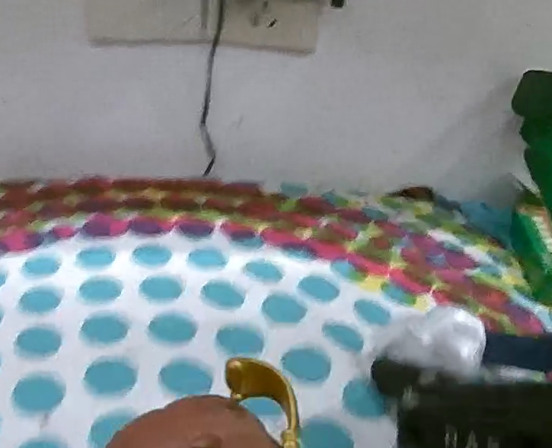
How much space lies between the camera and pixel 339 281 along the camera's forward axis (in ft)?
0.948

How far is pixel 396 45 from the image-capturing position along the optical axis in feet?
1.209

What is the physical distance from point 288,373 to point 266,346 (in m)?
0.020

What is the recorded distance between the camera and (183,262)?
0.282m

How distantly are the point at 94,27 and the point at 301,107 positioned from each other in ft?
0.577

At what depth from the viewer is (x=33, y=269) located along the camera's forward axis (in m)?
0.253

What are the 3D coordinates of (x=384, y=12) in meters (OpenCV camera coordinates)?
(0.094, -0.178, 0.353)

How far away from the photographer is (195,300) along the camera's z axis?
0.250 meters

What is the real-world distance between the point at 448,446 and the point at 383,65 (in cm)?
32.0

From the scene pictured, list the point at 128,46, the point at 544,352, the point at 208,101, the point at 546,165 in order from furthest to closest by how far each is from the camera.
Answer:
the point at 208,101 → the point at 128,46 → the point at 544,352 → the point at 546,165

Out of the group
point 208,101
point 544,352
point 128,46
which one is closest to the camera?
point 544,352

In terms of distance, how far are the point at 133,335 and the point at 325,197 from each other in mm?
226

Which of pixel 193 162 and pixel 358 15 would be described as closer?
pixel 358 15

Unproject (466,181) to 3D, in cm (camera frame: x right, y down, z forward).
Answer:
(19.0, -5.1, 44.2)

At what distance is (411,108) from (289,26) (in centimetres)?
12.8

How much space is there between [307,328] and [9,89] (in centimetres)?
29.8

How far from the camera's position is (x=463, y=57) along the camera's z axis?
1.246ft

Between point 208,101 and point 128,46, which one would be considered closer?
point 128,46

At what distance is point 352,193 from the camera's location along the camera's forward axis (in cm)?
41.5

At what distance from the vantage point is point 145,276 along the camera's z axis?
26.2 cm

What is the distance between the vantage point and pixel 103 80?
0.344 meters

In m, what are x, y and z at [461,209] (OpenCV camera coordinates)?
(0.180, -0.022, 0.434)

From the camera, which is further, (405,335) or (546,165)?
(405,335)
